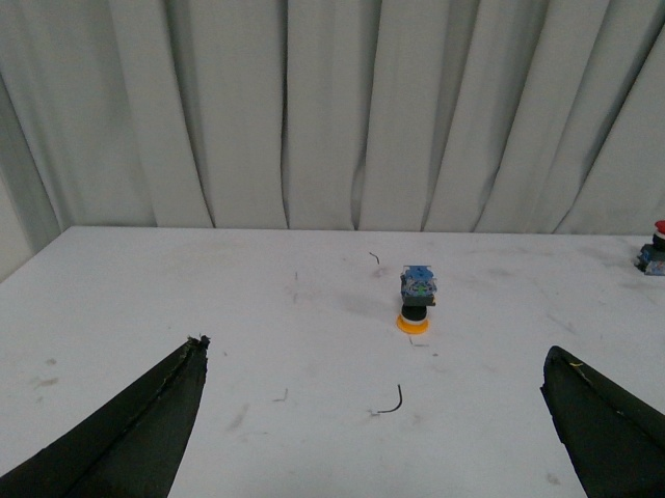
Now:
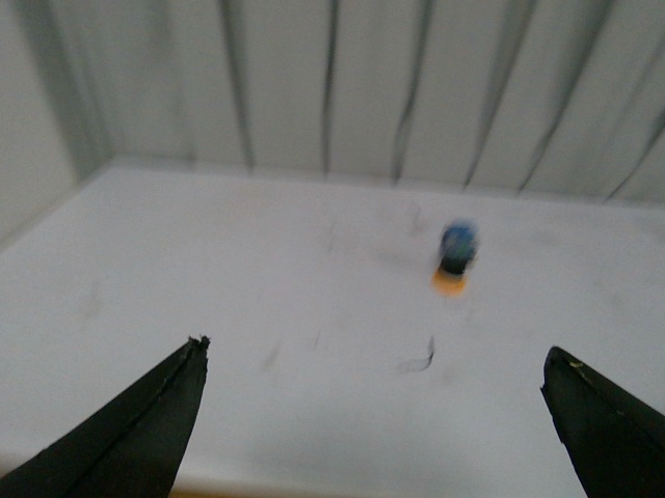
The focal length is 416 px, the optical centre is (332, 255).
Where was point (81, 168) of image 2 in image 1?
[36, 236]
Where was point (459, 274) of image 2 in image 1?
[422, 312]
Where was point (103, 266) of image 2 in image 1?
[59, 335]
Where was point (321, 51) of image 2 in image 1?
[273, 112]
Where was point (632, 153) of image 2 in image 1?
[568, 188]
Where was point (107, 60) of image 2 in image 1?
[62, 130]
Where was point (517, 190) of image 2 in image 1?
[469, 232]
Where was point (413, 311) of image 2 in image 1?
[380, 355]
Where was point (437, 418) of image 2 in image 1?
[412, 463]
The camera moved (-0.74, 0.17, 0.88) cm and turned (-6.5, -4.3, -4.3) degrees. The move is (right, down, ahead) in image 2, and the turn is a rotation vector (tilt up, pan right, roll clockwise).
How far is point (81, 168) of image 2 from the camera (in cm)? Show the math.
In image 1: (36, 236)
Lens distortion: small
With the camera's turn undone = (36, 236) rotated by (6.5, 4.3, 4.3) degrees = (81, 170)
Shift in y = 170 - 168 = 2 px, too small to triangulate
Estimated depth: about 63.7 cm
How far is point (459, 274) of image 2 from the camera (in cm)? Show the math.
In image 1: (422, 312)
Lens distortion: small
With the camera's turn undone = (422, 312) rotated by (6.5, 4.3, 4.3) degrees = (451, 273)
Shift in x = 451 - 459 = -8 px, too small to triangulate
Estimated depth: about 46.4 cm
